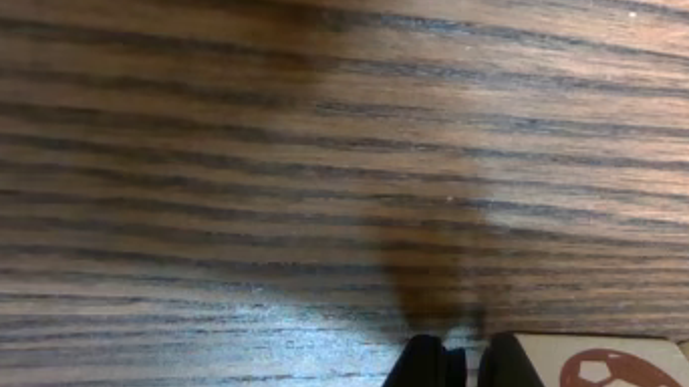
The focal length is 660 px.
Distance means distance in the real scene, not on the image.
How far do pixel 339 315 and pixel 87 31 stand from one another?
0.050 m

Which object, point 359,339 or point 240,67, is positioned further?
point 359,339

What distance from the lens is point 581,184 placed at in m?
0.089

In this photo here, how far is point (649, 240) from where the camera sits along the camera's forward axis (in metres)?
0.095

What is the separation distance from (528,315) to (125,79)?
6.6 cm

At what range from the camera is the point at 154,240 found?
0.090 m

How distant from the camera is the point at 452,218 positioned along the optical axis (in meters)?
0.091

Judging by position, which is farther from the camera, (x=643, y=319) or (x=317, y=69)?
(x=643, y=319)

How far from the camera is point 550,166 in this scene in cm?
8.7

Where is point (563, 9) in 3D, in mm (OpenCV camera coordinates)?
(27, -23, 76)

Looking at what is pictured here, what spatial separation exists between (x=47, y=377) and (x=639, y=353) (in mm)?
88

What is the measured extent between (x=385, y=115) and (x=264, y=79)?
1.5cm

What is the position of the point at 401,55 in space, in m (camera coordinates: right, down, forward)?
(0.007, -0.017, 0.078)

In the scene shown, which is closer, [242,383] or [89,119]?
[89,119]

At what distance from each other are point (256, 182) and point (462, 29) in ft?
0.106

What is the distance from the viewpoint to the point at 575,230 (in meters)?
0.093

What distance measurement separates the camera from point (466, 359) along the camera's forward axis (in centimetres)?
10.4

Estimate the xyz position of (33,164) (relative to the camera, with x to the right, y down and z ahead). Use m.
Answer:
(-0.036, -0.004, 0.083)

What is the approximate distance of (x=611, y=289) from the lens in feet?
0.325

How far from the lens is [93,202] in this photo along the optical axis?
0.283ft
